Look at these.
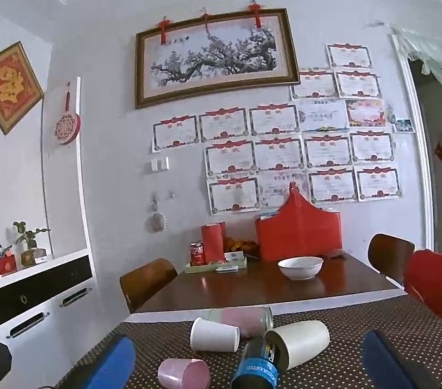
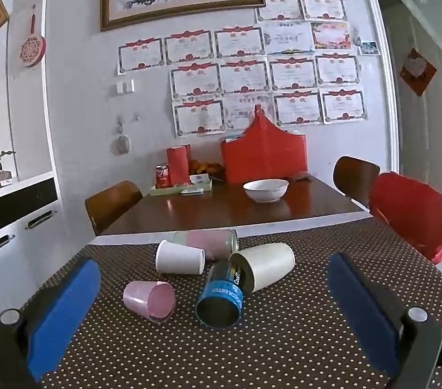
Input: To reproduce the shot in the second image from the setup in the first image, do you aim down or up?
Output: Down
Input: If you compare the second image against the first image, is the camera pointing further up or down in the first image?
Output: Up
